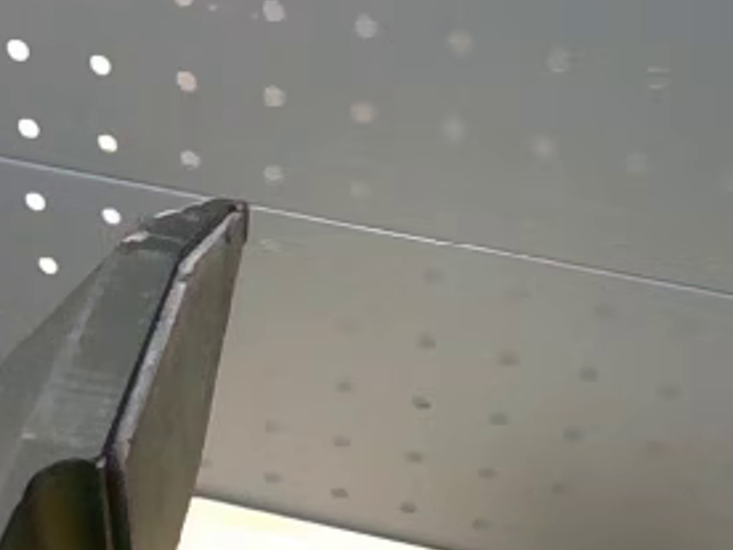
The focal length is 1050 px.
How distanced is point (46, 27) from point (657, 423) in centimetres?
19.9

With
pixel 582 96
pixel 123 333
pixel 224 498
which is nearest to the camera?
pixel 123 333

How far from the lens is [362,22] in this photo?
253mm

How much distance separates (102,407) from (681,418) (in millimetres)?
235

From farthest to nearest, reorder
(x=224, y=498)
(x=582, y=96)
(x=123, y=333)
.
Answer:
(x=224, y=498)
(x=582, y=96)
(x=123, y=333)

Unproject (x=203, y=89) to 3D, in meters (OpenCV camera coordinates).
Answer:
(-0.042, -0.049, 0.277)

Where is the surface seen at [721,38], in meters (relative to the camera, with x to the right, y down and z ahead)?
(0.080, -0.054, 0.230)

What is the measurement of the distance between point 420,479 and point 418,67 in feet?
0.46

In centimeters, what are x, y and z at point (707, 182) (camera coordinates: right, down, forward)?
(8.4, -2.3, 25.1)

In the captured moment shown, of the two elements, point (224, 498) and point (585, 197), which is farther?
point (224, 498)

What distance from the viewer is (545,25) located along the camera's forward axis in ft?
0.79

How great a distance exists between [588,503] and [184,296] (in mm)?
244

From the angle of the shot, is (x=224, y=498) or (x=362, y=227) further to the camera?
(x=224, y=498)

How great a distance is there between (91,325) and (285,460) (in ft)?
0.83

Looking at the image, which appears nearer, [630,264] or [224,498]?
[630,264]

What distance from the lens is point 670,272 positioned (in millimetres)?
269

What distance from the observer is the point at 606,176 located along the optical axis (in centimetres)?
25.9

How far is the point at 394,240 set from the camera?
287mm

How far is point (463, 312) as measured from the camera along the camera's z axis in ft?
0.97

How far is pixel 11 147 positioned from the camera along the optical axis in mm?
306

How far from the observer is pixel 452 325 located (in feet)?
0.98

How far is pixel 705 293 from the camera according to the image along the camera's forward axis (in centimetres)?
27.0

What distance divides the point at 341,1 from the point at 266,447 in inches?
6.13
